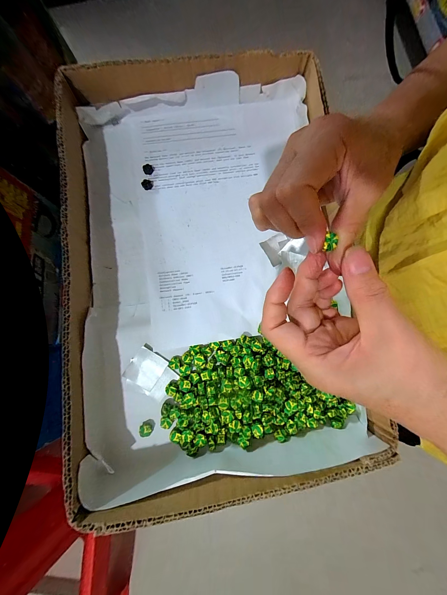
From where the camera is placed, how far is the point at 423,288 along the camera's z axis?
154mm

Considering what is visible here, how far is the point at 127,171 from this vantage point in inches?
11.24

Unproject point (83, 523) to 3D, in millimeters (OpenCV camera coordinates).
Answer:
(-107, 173, 176)

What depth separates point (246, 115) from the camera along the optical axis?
0.30 meters

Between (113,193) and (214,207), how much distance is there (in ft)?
0.40

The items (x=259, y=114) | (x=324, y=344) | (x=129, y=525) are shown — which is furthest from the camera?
(x=259, y=114)

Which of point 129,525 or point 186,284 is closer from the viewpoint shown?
point 129,525

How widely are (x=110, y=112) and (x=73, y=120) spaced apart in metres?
0.05

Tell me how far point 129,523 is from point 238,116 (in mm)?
437

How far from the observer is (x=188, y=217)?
0.919 feet

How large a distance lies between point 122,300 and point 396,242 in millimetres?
273

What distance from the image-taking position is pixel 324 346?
14.3cm

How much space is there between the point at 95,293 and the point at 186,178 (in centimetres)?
17.6

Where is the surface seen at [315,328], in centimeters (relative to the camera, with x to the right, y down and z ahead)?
(6.3, 2.1, 16.0)

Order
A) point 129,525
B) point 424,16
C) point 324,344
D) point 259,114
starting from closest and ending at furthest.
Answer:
1. point 324,344
2. point 129,525
3. point 259,114
4. point 424,16

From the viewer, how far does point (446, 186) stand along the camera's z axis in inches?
5.53

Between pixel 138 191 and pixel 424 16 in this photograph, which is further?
pixel 424 16

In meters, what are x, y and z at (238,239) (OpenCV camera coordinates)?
(0.018, -0.071, 0.283)

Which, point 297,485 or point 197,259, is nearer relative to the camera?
point 297,485

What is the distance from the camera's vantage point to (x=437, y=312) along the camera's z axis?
0.482 ft

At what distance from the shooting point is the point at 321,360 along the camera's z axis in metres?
0.14

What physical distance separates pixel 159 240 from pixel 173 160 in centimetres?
10.7

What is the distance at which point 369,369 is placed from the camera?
12.7 centimetres
